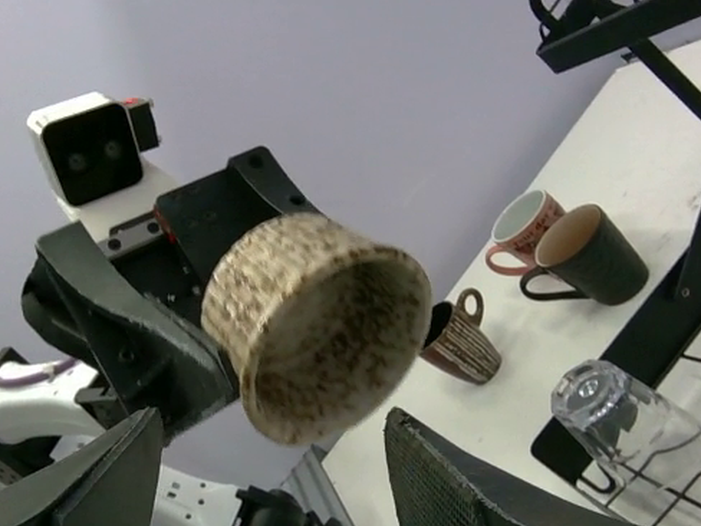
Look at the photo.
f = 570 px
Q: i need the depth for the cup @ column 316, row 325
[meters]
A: 0.200 m
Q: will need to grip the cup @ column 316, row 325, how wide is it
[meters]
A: 0.064 m
